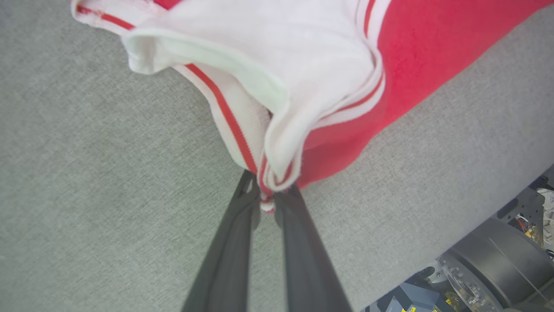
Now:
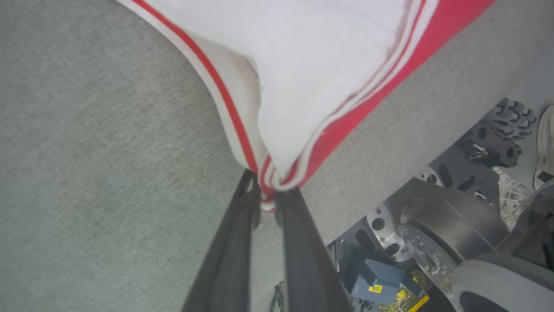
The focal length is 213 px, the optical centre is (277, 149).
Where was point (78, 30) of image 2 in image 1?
[135, 148]
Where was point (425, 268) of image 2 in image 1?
[460, 292]
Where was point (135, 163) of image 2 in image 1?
[198, 259]
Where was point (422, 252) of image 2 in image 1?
[460, 281]
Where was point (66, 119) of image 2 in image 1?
[133, 227]
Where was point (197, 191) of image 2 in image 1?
[254, 277]
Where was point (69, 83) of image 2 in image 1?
[133, 196]
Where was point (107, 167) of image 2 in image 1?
[174, 264]
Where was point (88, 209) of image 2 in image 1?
[159, 297]
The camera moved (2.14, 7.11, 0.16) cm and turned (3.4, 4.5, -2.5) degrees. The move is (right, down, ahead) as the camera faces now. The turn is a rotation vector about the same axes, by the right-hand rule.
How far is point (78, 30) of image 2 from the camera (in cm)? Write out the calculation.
Same point in image 1: (135, 148)
Lens distortion: too large to triangulate
Estimated depth ~ 11.5 cm
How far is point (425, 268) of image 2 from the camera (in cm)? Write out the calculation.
Same point in image 1: (460, 292)
Lens distortion: too large to triangulate
Estimated depth ~ 32.0 cm
